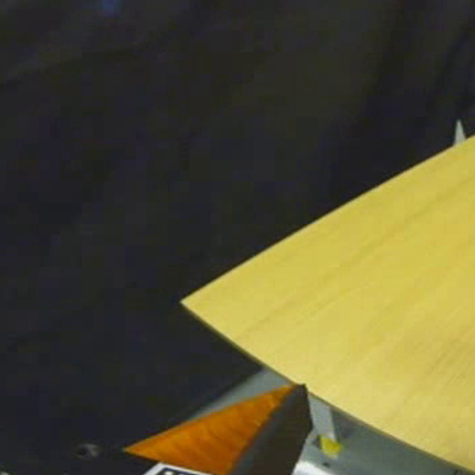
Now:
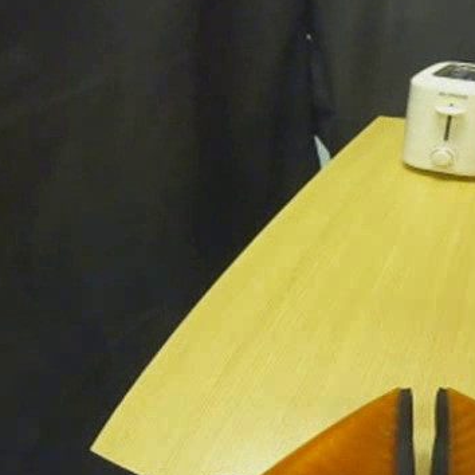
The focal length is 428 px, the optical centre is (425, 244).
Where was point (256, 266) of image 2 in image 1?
[408, 186]
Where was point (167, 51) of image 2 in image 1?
[371, 0]
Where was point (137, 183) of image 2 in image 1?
[310, 100]
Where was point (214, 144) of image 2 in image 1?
[380, 92]
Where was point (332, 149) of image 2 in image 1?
[469, 131]
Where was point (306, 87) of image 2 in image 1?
[466, 74]
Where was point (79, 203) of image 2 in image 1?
[258, 97]
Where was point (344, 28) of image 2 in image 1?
out of view
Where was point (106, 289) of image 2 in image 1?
[245, 181]
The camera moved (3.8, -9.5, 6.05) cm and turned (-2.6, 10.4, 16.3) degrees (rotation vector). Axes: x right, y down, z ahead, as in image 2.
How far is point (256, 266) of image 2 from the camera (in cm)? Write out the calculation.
Match in image 1: (408, 186)
Lens distortion: too large to triangulate
Estimated depth ≈ 38.2 cm
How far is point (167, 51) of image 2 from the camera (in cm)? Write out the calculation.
Match in image 1: (371, 0)
Lens distortion: too large to triangulate
Estimated depth ≈ 38.8 cm
